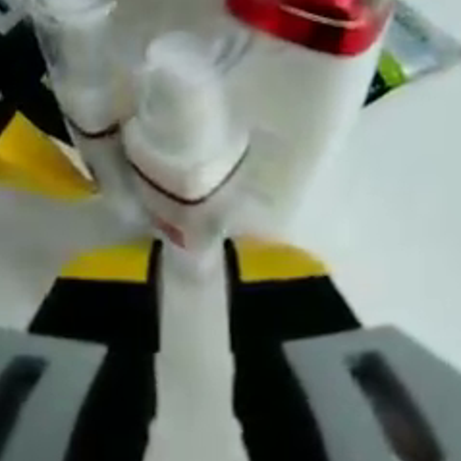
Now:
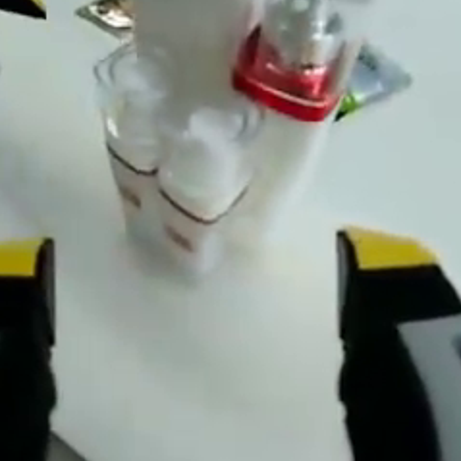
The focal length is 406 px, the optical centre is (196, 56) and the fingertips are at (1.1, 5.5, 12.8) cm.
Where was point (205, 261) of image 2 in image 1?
[201, 258]
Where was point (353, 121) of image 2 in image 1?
[399, 96]
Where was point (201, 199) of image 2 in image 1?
[179, 170]
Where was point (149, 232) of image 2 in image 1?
[123, 219]
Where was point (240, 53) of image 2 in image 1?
out of view
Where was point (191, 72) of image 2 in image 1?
[177, 4]
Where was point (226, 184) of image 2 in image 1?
[212, 148]
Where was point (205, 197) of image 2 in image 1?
[184, 168]
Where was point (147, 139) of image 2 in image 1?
[95, 84]
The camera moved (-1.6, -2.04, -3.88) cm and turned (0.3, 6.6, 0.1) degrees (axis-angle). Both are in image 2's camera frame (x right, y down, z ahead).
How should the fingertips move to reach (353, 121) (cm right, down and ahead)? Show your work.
In image 1: (399, 96)
Lens distortion: significant, but it mostly cancels in the depth
Corrected for the turn = (399, 96) rotated by (-0.3, -6.6, -0.1) degrees = (344, 96)
Shift in y = 96 - 121 = -25 px
Pixels from centre = 96 - 56 = 40 px
Depth = (focal length * move down - pixels from centre * move ahead) / shift = (406 * (-2.04) - 40 * (-3.88)) / (-25) = (-828.24 - (-155.2)) / (-25) = -673.04 / (-25) = 26.9 cm
Right of the camera ~ 11.1 cm
Down from the camera ~ 4.6 cm
From the fingertips = (right, down, depth) - fingertips = (11.1, 4.6, 26.9) - (1.1, 5.5, 12.8) = (10.0, -0.9, 14.1) cm
Between the fingers? no
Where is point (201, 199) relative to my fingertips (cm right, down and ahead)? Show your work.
In image 1: (179, 170)
Lens distortion: small
Corrected for the turn = (179, 170) rotated by (-0.3, -6.6, -0.1) degrees = (132, 174)
Shift in x = 132 - 201 = -69 px
Pixels from centre = 132 - 196 = -64 px
Depth = (focal length * move right - pixels from centre * move ahead) / shift = (406 * (-1.6) - (-64) * (-3.88)) / (-69) = (-649.6 - 248.32) / (-69) = -897.92 / (-69) = 13.0 cm
Right of the camera ~ 0.2 cm
Down from the camera ~ 4.8 cm
From the fingertips = (right, down, depth) - fingertips = (0.2, 4.8, 13.0) - (1.1, 5.5, 12.8) = (-0.9, -0.7, 0.2) cm
Between the fingers? yes
